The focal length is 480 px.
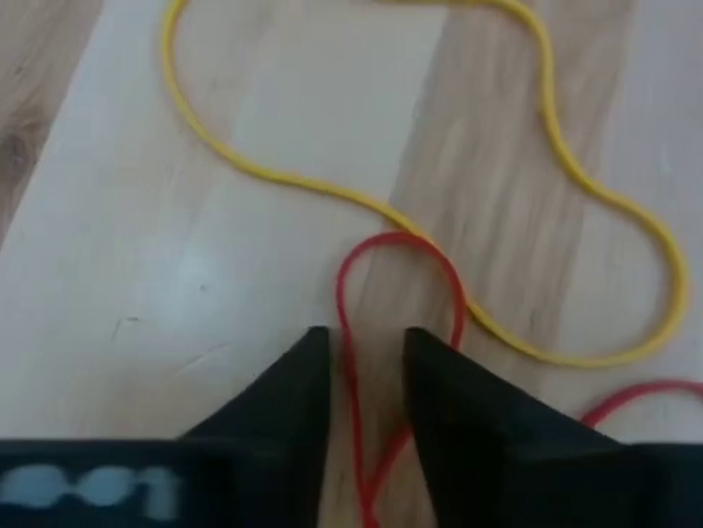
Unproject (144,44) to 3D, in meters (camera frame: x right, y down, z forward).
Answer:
(-0.045, -0.048, 0.101)

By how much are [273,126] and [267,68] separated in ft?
0.04

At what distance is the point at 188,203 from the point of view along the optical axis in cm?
9.8

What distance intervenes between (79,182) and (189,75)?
3.3 centimetres

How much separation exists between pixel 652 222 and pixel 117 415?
0.375ft

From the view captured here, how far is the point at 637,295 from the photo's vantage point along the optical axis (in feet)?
0.31

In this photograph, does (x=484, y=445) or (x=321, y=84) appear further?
(x=321, y=84)

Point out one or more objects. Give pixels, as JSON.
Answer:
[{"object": "red band", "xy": [402, 279]}, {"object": "yellow band", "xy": [560, 147]}]

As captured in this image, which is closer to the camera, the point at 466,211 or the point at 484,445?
the point at 484,445

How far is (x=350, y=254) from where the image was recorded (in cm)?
9.7

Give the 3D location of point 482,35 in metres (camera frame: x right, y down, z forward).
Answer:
(0.027, -0.048, 0.100)

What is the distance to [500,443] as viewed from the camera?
6.2 centimetres

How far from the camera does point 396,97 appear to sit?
0.326ft

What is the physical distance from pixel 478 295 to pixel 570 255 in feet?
0.07

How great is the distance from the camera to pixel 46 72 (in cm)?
10.1

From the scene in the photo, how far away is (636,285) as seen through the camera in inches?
3.76

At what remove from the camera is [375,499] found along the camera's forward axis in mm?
92
